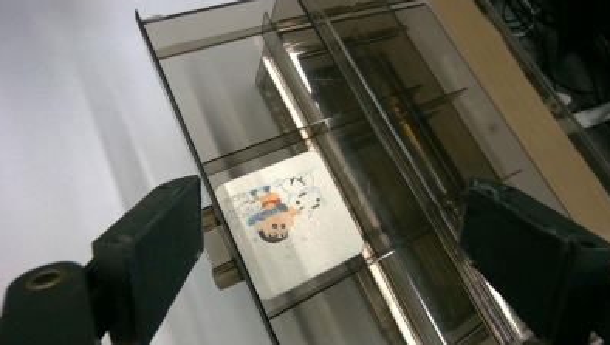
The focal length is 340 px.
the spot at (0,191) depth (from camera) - 20 cm
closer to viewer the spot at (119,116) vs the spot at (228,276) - the spot at (228,276)
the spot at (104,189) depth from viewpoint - 21 cm
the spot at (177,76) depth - 25 cm
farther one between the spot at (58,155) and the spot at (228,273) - the spot at (58,155)
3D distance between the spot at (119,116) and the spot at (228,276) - 16 cm
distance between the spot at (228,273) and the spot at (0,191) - 17 cm
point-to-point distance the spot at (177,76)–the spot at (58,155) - 10 cm
